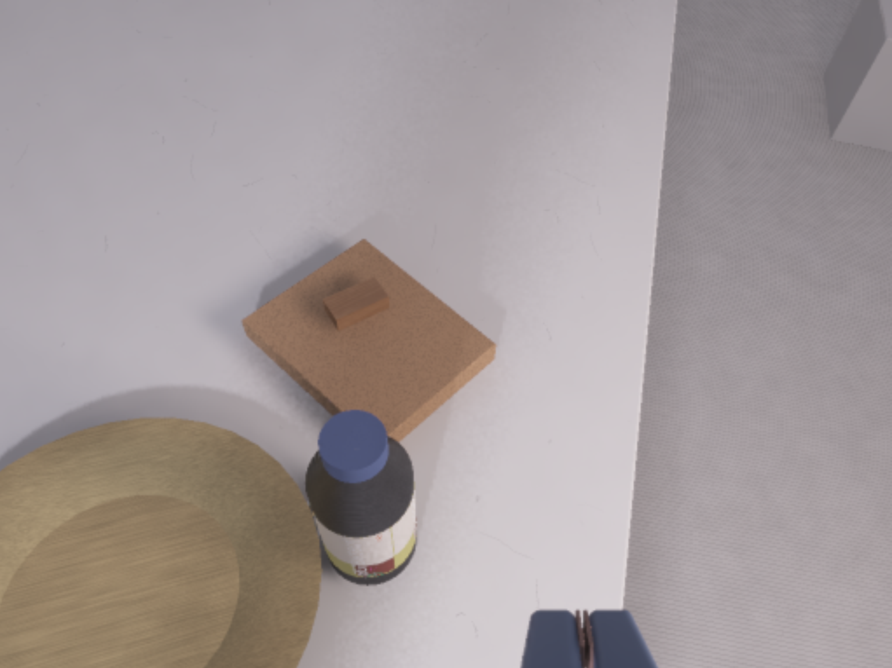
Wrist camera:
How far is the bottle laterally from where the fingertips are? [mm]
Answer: left 86 millimetres
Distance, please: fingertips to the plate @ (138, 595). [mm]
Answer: around 346 millimetres
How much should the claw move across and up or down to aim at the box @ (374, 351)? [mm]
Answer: left 113 millimetres and up 22 millimetres
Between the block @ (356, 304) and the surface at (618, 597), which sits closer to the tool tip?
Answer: the surface at (618, 597)
